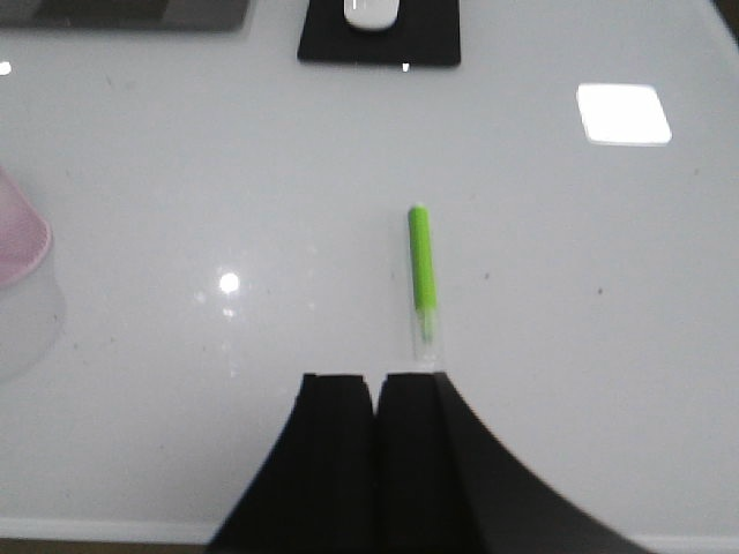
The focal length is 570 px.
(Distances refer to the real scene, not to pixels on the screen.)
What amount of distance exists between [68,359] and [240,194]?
17.6cm

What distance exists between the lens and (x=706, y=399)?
37.1 centimetres

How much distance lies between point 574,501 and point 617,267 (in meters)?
0.18

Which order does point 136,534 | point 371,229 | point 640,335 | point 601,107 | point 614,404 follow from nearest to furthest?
point 136,534 < point 614,404 < point 640,335 < point 371,229 < point 601,107

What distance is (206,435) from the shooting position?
357 millimetres

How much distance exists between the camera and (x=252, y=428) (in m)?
0.36

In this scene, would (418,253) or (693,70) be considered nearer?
(418,253)

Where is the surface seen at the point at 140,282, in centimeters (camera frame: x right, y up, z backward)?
(-16.6, -1.4, -42.1)

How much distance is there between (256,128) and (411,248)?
0.19 m

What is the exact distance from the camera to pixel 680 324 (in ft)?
1.32

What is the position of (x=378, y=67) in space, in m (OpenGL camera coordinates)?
(0.012, 0.193, -0.561)

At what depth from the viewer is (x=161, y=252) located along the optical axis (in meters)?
0.44

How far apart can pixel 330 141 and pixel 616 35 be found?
1.078 feet

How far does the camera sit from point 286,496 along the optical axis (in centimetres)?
8.0

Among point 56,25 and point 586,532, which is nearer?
point 586,532

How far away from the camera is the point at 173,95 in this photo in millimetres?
535

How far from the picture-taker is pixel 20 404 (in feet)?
1.21

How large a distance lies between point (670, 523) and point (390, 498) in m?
0.32

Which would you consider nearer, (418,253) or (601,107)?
(418,253)

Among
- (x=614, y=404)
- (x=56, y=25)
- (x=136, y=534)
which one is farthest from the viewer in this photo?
(x=56, y=25)

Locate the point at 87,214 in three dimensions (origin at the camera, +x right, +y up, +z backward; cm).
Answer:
(-22.2, 4.0, -45.6)

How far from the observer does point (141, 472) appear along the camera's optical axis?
0.34 meters

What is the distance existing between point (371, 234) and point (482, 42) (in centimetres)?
27.4
